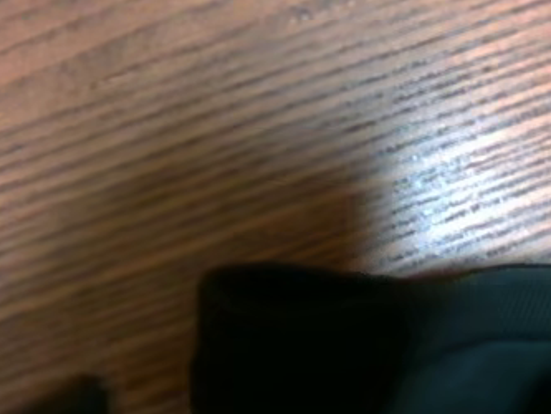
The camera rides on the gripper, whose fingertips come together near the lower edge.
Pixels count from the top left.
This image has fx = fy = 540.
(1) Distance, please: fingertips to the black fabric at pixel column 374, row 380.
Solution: Around 9 mm.
